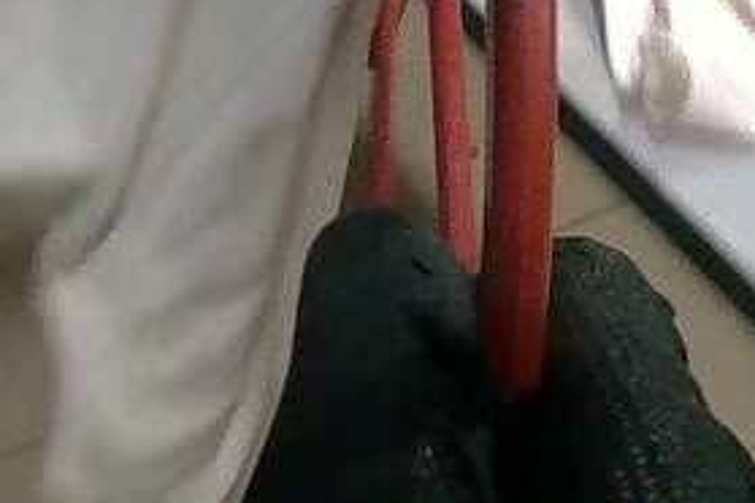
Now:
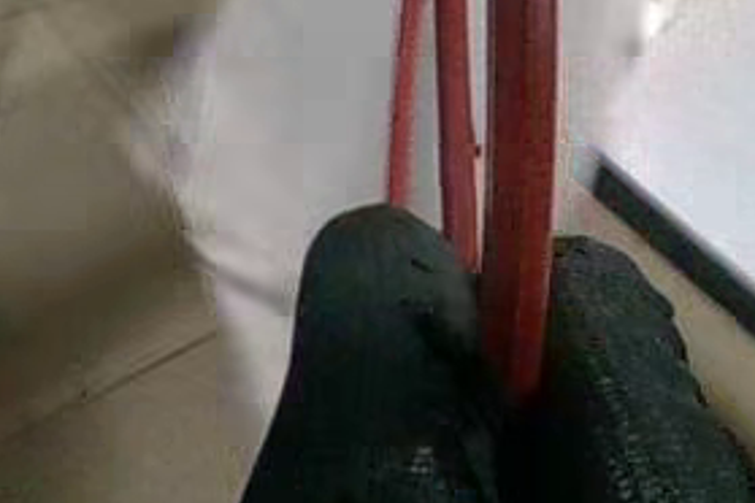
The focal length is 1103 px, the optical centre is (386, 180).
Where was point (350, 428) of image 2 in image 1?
on the gripper
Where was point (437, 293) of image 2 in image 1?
on the gripper
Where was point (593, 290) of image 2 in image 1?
on the gripper
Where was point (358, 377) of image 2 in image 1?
on the gripper
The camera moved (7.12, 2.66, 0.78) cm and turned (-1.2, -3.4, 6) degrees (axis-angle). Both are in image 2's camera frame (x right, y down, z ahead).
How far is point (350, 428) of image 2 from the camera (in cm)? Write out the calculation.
In image 1: it moves with the camera, so can't triangulate
Depth by eye ~ 6.4 cm
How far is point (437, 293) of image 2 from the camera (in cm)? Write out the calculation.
In image 1: it moves with the camera, so can't triangulate
Depth by eye ~ 7.6 cm
